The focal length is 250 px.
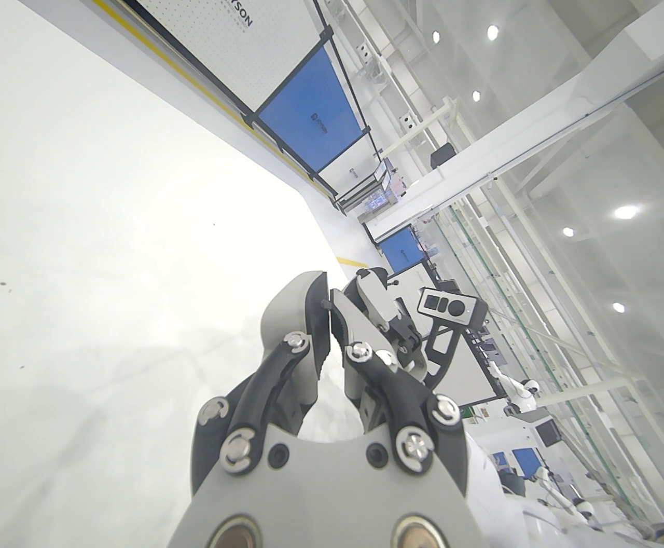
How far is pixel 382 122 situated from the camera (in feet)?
16.928

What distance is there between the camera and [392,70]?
5.077 metres

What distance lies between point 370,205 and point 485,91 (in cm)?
261.3

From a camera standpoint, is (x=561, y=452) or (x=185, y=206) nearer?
(x=185, y=206)

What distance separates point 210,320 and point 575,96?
13.777ft

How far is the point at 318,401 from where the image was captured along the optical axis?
1.027 ft

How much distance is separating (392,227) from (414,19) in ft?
13.579

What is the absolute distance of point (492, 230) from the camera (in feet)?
15.794

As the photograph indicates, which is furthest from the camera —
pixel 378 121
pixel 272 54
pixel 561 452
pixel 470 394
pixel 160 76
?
pixel 378 121

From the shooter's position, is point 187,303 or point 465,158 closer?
point 187,303

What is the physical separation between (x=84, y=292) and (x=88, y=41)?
1.726m

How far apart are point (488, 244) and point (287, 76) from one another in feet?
15.764

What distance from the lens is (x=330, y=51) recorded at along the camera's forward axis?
2.272 meters

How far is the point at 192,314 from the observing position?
223 millimetres

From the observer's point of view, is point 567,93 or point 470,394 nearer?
point 470,394

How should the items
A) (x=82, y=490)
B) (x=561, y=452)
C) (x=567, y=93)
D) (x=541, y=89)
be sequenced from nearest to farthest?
(x=82, y=490), (x=567, y=93), (x=541, y=89), (x=561, y=452)

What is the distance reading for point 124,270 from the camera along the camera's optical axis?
0.189 m

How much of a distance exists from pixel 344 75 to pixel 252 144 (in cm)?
108.6

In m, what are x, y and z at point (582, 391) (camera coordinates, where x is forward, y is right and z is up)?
(3.490, 3.897, -1.560)

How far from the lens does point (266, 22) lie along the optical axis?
147.4 cm

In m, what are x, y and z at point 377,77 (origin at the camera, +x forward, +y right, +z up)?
(5.033, 1.058, 4.623)

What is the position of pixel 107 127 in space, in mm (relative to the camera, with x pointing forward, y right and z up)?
(234, -227, 165)

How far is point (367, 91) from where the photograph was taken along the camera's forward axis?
5.241 metres
